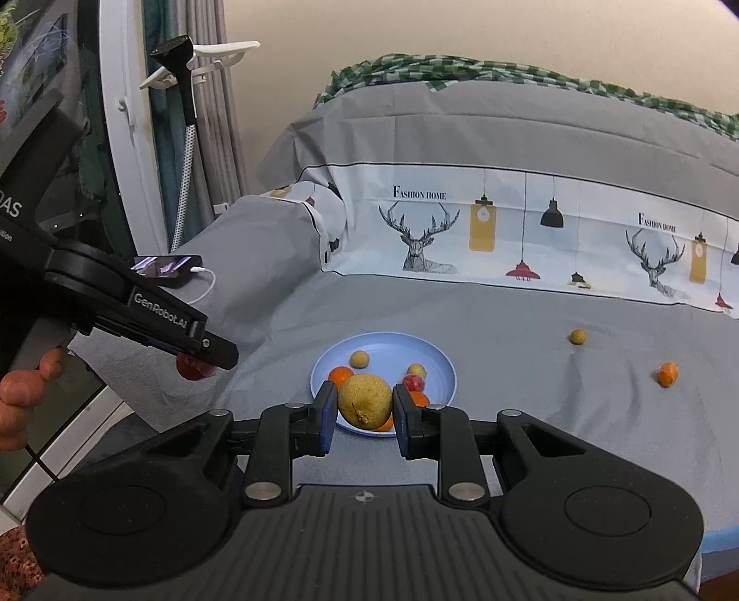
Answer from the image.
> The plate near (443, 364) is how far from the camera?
Around 0.482 metres.
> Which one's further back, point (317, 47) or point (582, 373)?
Point (317, 47).
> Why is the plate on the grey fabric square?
The plate isn't square; it is round.
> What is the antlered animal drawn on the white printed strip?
It is a deer, shown as a stag with large branching antlers.
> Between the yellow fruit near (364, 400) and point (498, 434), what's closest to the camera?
Point (498, 434).
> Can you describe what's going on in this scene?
A black gripper holds a round, yellowish-tan fruit in front of a surface covered in grey fabric, where more fruit sits on a plate and a couple of pieces lie off to the right. Another black gripper device, held by a person's hand, comes in from the left with a dark red round item near its tip. Behind them are a decorated white strip of fabric, a plain beige wall, and curtains beside a glass door or window.
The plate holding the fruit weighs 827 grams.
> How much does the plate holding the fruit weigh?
The plate weighs 827 grams.
